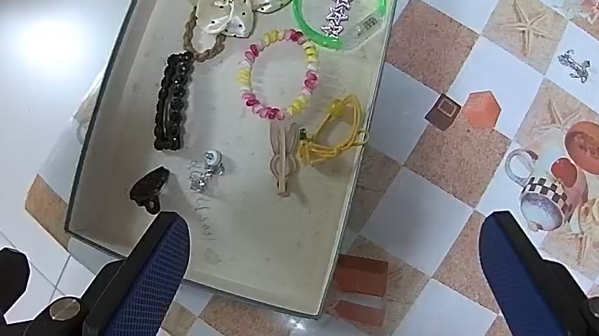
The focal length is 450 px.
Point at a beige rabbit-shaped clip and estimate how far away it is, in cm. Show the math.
Position in the image: (282, 165)
Endpoints: (283, 196), (284, 128)
Apparent span = √((284 - 283)² + (196 - 128)²) = 68 px
Physical span ≈ 5.2 cm
Depth = focal length × physical span / apparent span = 450 × 5.2 / 68 = 34.4 cm
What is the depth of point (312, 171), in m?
0.34
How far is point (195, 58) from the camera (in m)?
0.35
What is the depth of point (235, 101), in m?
0.35
